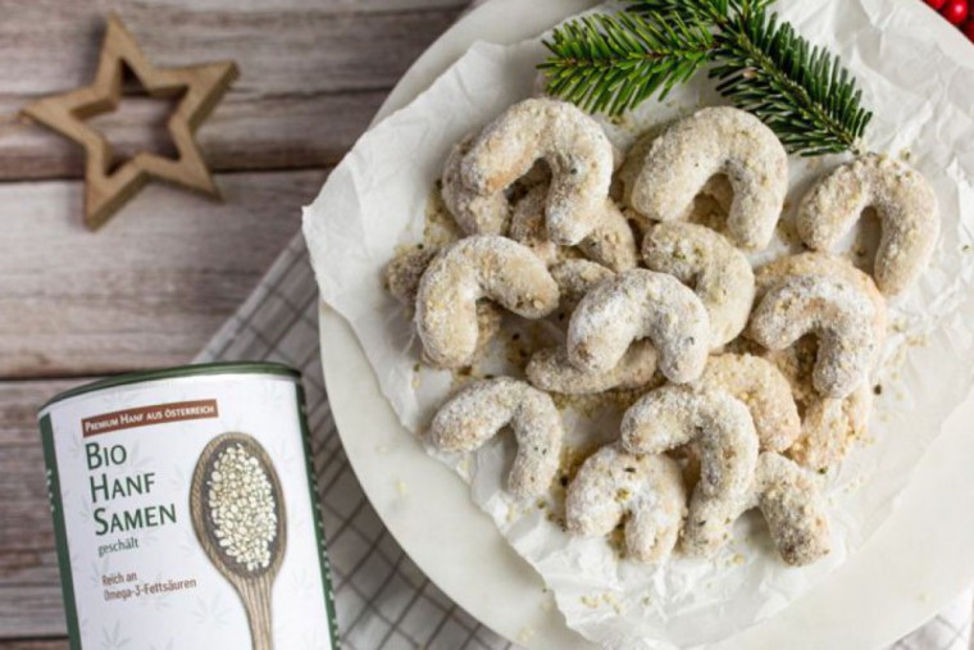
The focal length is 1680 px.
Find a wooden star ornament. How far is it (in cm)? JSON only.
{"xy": [110, 96], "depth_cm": 60.1}
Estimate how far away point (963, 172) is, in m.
0.516
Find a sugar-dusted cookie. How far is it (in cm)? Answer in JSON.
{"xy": [706, 160], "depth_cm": 50.8}
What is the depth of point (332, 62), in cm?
60.2
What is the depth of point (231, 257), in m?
0.605
